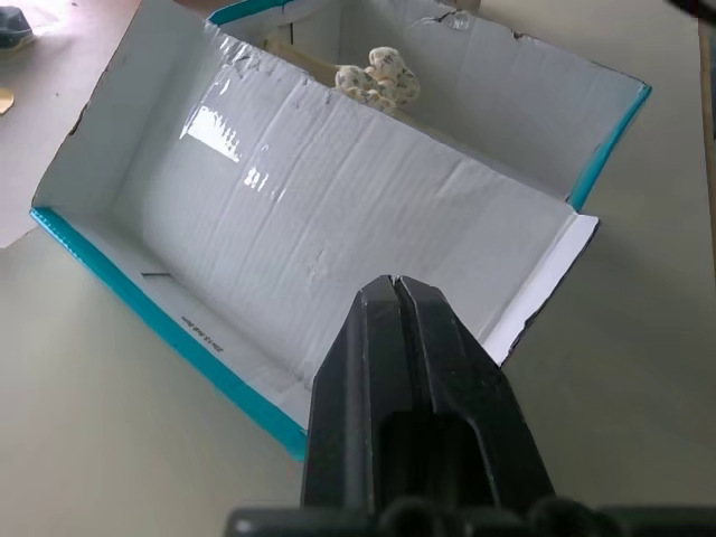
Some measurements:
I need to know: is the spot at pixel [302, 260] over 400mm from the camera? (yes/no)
No.
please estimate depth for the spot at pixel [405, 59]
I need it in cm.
29.1
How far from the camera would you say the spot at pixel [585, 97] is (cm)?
23.1
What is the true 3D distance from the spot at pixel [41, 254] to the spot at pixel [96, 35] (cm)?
24.9
